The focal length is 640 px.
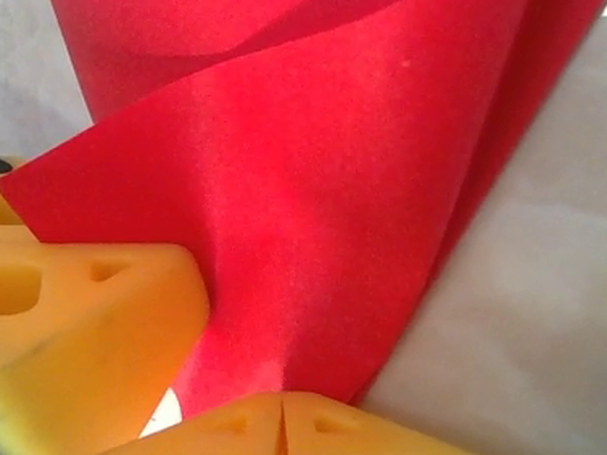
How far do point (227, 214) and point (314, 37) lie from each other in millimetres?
28

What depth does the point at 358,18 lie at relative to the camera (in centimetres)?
6.8

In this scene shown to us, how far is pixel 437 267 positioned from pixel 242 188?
2.7cm

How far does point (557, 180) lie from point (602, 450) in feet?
0.095

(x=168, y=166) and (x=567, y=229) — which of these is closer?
(x=567, y=229)

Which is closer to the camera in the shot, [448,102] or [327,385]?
[448,102]

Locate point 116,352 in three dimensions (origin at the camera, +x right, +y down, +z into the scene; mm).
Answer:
(-24, 16, 82)

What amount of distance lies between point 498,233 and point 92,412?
54 millimetres

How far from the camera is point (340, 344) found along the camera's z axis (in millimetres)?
85

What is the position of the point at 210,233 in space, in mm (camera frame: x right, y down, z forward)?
(-13, 1, 89)

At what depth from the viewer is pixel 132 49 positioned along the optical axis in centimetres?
9.7

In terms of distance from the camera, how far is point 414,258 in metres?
0.073

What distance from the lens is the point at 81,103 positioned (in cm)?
11.5

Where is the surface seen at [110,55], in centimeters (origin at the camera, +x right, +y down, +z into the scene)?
(-3.2, -2.8, 10.1)

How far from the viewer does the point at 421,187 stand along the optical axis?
68 mm

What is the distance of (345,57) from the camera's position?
68mm

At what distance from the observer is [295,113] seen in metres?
0.075

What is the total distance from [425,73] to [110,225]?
0.049 meters

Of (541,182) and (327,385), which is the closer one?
(541,182)

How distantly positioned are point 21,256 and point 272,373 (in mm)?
39

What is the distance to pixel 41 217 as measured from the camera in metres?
0.085
